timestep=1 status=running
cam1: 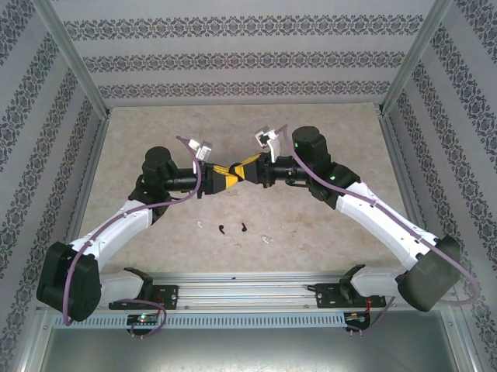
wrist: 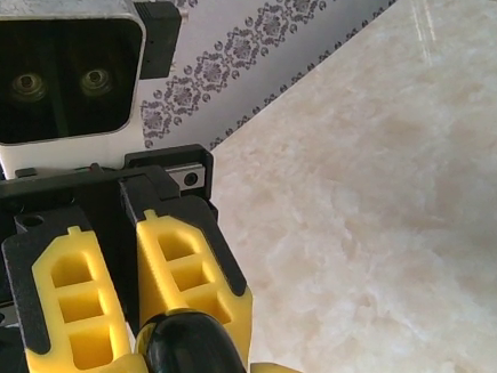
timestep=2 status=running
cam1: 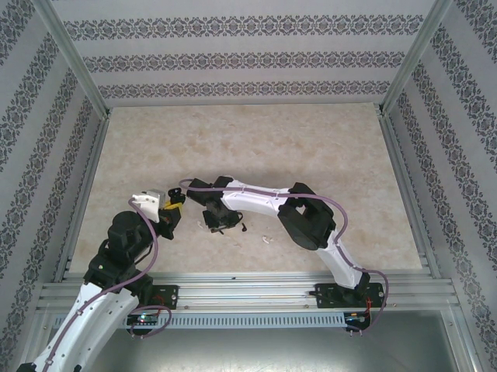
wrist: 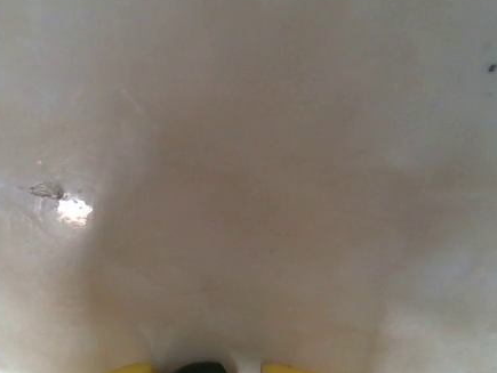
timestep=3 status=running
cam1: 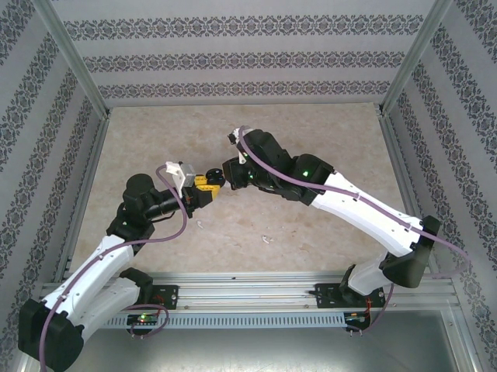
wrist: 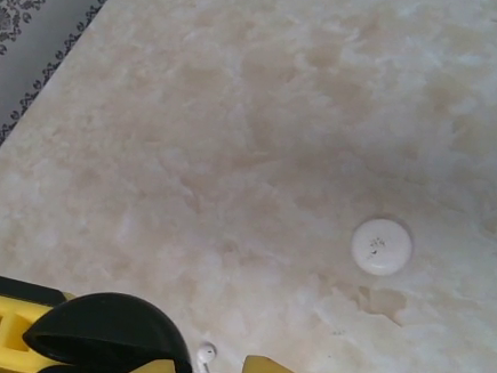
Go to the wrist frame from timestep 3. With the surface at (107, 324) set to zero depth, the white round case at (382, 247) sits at 276 millimeters.
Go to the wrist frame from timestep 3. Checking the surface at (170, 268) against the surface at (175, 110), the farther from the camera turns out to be the surface at (175, 110).
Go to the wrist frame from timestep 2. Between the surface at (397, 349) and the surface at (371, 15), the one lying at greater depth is the surface at (397, 349).
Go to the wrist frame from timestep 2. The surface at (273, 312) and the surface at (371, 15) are 52 millimeters apart.
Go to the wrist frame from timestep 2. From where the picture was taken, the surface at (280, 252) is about 79 millimeters away.
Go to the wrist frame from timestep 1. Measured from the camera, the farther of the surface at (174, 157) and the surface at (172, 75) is the surface at (172, 75).
